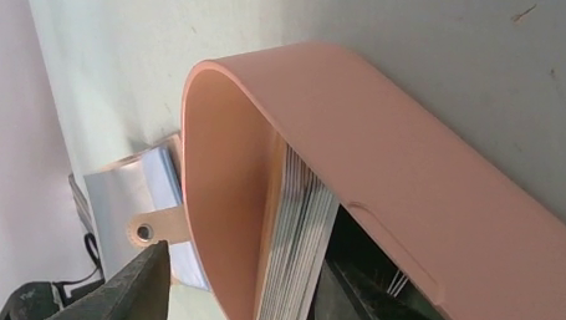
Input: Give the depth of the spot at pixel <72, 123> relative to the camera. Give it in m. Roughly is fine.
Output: Approximately 0.69 m.
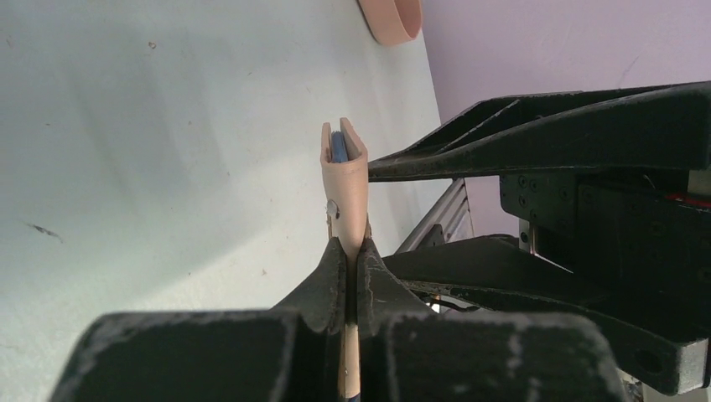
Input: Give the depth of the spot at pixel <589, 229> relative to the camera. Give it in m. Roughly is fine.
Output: Approximately 0.14 m.
